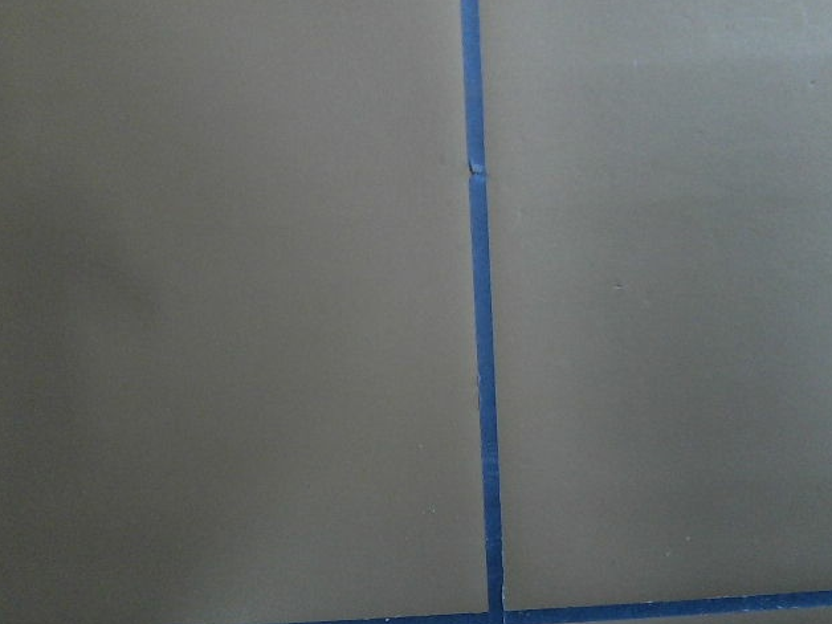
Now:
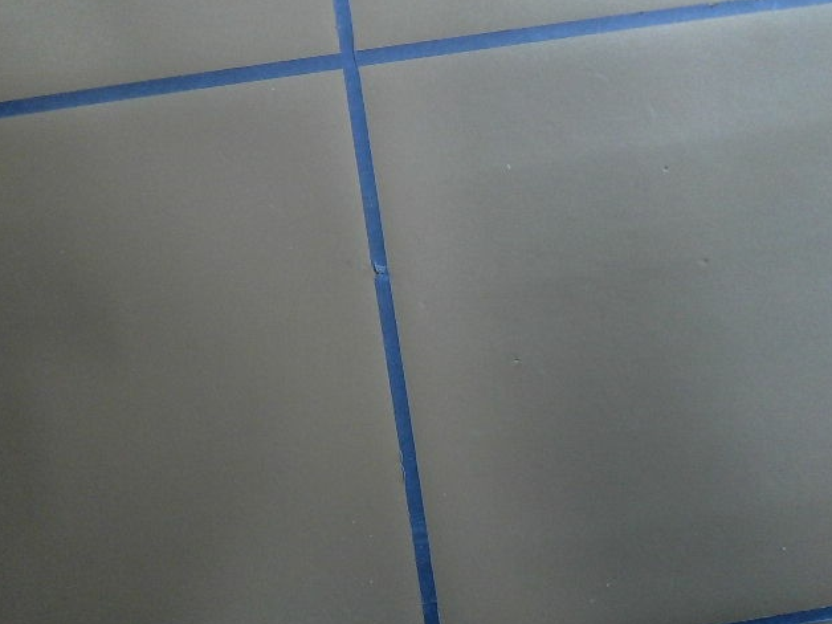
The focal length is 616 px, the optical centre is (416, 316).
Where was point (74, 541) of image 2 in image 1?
[114, 438]
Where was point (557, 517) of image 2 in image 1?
[641, 461]
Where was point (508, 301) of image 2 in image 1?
[616, 218]
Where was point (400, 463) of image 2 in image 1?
[477, 387]
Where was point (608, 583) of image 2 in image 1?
[688, 536]
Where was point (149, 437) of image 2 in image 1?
[203, 333]
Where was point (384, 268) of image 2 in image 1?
[482, 167]
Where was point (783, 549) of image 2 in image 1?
out of view
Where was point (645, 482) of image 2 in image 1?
[743, 433]
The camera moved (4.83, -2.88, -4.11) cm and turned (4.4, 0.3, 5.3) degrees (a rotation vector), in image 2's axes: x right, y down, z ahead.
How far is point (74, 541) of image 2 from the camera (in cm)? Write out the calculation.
Same point in image 1: (114, 438)
Lens distortion: small
Without the rotation = (114, 438) rotated by (-4.4, -0.3, -5.3) degrees = (119, 517)
Parallax in x = 119 - 74 = 45 px
Pixels from centre = 119 - 416 = -297 px
Depth = (focal length * move right - pixels from centre * move ahead) / parallax = (616 * 4.83 - (-297) * (-4.11)) / 45 = (2975.28 - 1220.67) / 45 = 1754.61 / 45 = 39.0 cm
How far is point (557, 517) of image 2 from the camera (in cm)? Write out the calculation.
Same point in image 1: (641, 461)
Lens distortion: small
Without the rotation = (641, 461) rotated by (-4.4, -0.3, -5.3) degrees = (657, 490)
Parallax in x = 657 - 557 = 100 px
Pixels from centre = 657 - 416 = 241 px
Depth = (focal length * move right - pixels from centre * move ahead) / parallax = (616 * 4.83 - 241 * (-4.11)) / 100 = (2975.28 - (-990.51)) / 100 = 3965.79 / 100 = 39.7 cm
